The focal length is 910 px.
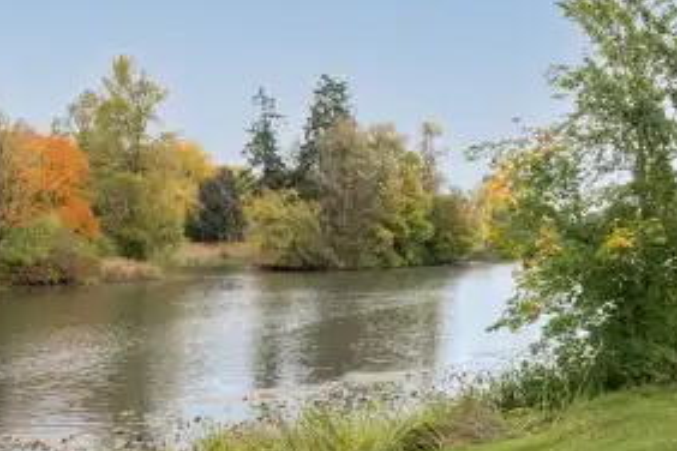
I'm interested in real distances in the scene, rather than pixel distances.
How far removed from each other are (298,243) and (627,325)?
59.5 meters

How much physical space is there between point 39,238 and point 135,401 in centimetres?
3594

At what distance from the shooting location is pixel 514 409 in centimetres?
1451

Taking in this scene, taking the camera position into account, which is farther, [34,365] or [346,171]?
[346,171]

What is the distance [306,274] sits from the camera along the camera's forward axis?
68349 millimetres

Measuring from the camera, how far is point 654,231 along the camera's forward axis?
1386cm

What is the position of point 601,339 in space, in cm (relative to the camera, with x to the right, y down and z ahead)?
(440, 191, 1473)

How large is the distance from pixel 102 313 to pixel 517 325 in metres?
26.8

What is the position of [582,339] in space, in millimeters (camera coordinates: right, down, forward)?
(4194, 1960, 15167)

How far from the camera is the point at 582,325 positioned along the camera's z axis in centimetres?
1477

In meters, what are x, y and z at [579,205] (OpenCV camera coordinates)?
(3.97, -0.34, 14.61)

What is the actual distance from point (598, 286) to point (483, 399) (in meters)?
2.80

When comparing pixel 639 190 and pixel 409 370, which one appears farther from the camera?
pixel 409 370

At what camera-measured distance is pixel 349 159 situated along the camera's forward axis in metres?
77.0

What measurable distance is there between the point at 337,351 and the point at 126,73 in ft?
151

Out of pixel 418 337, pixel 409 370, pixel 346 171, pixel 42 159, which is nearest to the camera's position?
pixel 409 370

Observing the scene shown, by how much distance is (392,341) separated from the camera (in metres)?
28.9

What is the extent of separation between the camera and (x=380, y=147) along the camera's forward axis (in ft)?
260

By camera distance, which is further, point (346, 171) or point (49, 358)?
point (346, 171)

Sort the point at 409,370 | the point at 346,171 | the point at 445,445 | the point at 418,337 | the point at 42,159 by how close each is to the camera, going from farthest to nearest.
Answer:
the point at 346,171 > the point at 42,159 > the point at 418,337 > the point at 409,370 > the point at 445,445

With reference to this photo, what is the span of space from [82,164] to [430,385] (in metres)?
45.3

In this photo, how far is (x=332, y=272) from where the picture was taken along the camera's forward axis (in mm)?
71603

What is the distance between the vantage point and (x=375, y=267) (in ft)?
251
